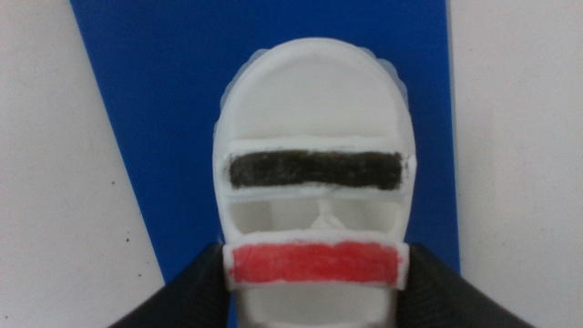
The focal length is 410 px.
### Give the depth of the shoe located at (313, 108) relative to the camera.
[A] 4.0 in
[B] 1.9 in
A

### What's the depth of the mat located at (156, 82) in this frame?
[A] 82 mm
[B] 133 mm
B

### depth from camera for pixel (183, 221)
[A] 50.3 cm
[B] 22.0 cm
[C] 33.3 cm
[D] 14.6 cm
D

